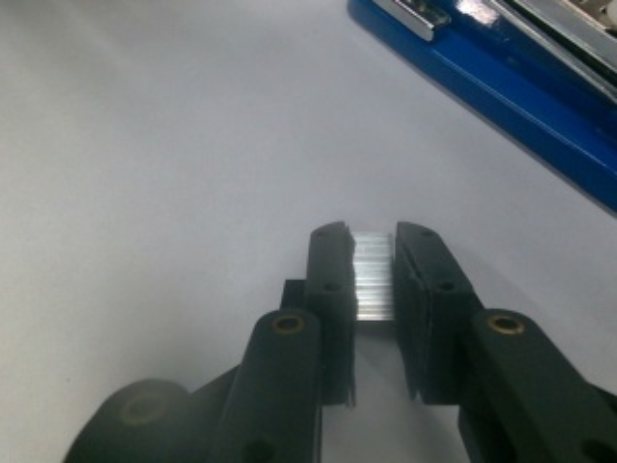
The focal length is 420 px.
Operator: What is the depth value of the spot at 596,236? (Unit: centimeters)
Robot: 11.3 centimeters.
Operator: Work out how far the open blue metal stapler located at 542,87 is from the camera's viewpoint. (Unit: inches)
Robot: 4.8 inches.
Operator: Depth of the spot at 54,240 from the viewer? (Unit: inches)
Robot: 5.1 inches.
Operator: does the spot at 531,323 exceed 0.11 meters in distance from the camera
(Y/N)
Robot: N.
